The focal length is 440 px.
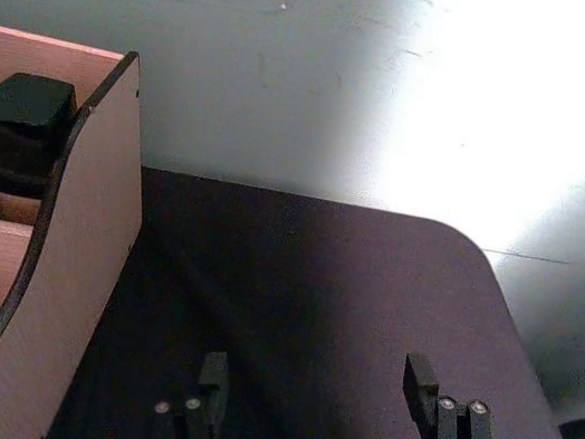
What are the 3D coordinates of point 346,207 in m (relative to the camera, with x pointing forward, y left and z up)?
(0.411, -0.051, 0.011)

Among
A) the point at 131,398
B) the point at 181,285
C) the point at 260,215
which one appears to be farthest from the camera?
the point at 260,215

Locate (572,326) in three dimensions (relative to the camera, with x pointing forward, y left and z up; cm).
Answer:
(60.3, -39.1, -15.0)

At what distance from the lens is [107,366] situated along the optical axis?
0.25m

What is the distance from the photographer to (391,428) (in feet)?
0.86

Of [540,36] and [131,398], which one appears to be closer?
[131,398]

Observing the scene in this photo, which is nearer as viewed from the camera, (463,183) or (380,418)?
(380,418)

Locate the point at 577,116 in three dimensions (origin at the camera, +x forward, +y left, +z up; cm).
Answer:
(38.0, -24.9, 9.0)

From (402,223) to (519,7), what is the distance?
0.19 metres

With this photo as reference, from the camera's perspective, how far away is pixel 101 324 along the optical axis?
10.65 inches

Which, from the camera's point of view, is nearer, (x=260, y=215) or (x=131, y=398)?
(x=131, y=398)

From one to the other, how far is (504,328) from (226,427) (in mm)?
229

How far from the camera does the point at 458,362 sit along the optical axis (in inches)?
12.16

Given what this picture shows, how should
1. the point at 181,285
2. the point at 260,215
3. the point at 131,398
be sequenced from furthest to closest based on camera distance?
1. the point at 260,215
2. the point at 181,285
3. the point at 131,398

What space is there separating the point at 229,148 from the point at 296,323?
17.7cm

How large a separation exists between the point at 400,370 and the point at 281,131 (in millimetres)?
218

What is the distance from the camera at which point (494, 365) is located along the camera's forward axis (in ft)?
1.03

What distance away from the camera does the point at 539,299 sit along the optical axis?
1.838ft

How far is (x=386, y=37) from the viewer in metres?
0.33

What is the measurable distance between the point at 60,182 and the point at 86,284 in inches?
3.07

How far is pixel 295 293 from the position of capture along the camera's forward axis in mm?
321

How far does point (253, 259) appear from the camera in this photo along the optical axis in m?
0.34

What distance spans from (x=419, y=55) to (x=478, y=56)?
0.154ft
